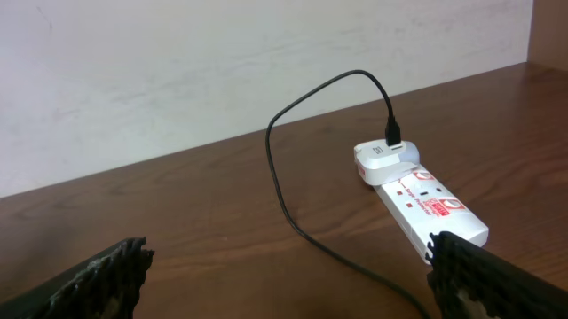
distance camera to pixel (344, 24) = 54.6 centimeters
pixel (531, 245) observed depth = 25.9 centimeters
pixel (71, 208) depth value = 53.0 centimeters
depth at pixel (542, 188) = 31.3 centimeters
